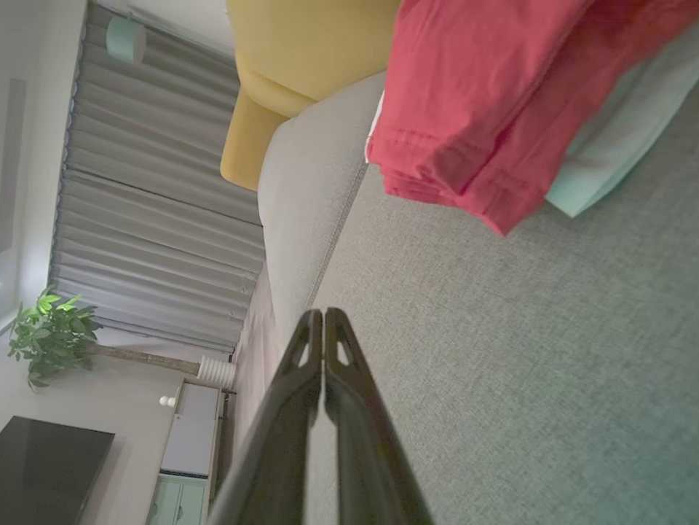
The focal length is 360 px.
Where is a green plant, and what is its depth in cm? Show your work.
Location: (52, 329)
Endpoints: (10, 351), (92, 318)
Span in pixels = √((92 − 10)² + (351 − 318)²) = 88 px
Physical span ≈ 69.6 cm
Depth = focal length × physical span / span in pixels = 360 × 69.6 / 88 = 284.7 cm
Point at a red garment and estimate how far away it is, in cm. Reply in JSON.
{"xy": [508, 66], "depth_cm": 12.3}
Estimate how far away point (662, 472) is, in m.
0.099
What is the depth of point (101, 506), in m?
2.269
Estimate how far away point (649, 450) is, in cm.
10.2
